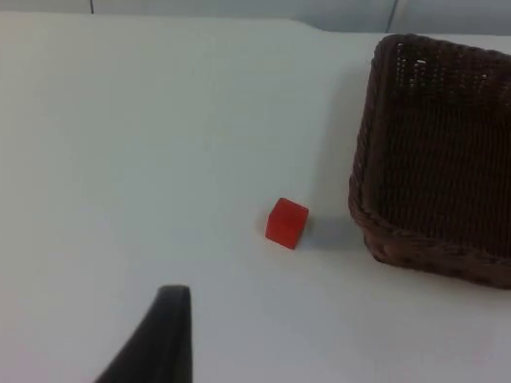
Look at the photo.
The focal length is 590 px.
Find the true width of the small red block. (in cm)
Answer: Close to 3.0cm.
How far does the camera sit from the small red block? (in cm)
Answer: The small red block sits about 51.3cm away.
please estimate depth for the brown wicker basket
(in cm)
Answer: 57.4cm, roughly.
